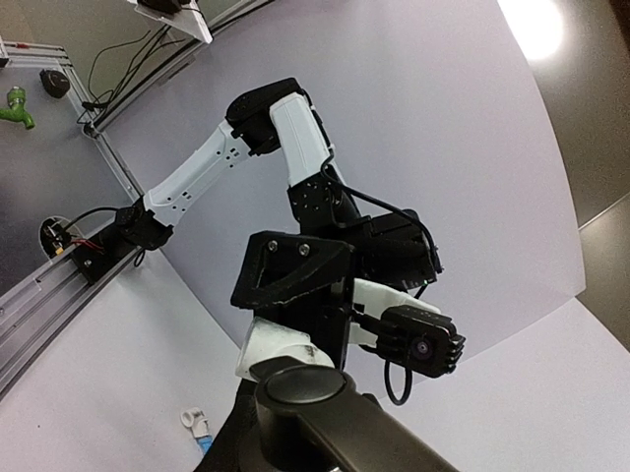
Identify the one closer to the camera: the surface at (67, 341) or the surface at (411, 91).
the surface at (67, 341)
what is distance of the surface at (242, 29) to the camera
approx. 60.4 cm
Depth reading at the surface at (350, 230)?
approx. 32.2 cm
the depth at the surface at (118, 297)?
approx. 56.3 cm
